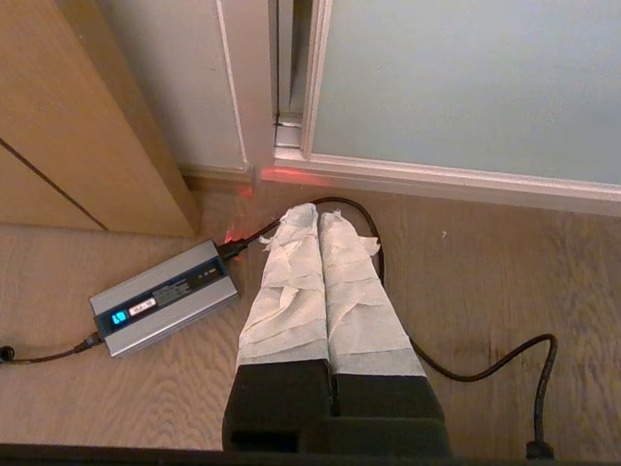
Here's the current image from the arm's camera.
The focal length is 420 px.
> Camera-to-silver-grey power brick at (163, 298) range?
The distance between the lens and the silver-grey power brick at (163, 298) is 668 millimeters.
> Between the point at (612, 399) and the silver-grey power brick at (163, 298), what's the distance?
The 3D distance between the point at (612, 399) and the silver-grey power brick at (163, 298) comes to 760 millimeters.
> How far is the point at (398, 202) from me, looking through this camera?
From where the picture was taken, the point at (398, 202) is about 821 millimeters away.
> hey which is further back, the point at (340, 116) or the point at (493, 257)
Between the point at (340, 116) and the point at (493, 257), the object deeper in the scene is the point at (493, 257).
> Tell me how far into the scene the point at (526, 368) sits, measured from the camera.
The z-distance from the camera to the point at (526, 368) is 744 millimeters.
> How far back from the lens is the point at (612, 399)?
The camera is separated from the point at (612, 399) by 742 millimeters.
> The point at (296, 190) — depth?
The camera is separated from the point at (296, 190) by 810 millimeters.
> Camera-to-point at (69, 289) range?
The distance from the camera to the point at (69, 289) comes out to 714 millimeters.
